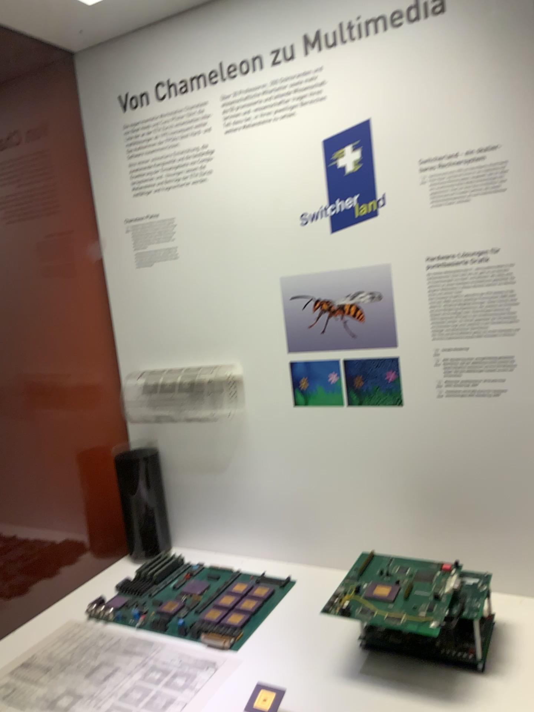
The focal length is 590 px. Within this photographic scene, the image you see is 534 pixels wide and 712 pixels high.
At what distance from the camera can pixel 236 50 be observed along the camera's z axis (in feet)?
3.51

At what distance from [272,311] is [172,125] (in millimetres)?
490

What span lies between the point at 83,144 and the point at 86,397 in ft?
1.90

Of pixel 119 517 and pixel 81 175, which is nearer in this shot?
pixel 81 175

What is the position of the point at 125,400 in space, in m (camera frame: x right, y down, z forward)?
(-0.32, 0.12, 1.34)

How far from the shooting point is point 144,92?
3.85 ft

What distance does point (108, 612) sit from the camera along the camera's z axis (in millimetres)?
1061

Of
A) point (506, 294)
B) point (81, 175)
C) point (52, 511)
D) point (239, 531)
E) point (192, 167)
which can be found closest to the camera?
point (506, 294)

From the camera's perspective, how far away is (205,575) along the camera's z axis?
1146 millimetres

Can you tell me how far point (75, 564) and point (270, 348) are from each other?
93 centimetres

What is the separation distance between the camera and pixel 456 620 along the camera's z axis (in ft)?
2.67

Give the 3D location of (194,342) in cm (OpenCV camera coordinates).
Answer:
(-14, -1, 114)

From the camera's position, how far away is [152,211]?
46.9 inches

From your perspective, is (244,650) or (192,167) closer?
(244,650)

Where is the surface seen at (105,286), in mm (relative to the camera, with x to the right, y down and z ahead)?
(-356, -137, 1310)

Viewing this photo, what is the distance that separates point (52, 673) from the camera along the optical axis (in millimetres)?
911

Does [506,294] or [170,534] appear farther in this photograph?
[170,534]

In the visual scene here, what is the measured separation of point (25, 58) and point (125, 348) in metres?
0.68

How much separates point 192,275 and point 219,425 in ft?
0.95

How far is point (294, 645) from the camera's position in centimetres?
91

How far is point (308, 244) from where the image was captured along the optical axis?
2.43 ft

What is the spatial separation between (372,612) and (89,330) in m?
0.88

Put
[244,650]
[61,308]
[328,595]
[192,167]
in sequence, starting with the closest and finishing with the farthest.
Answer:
[244,650], [328,595], [192,167], [61,308]
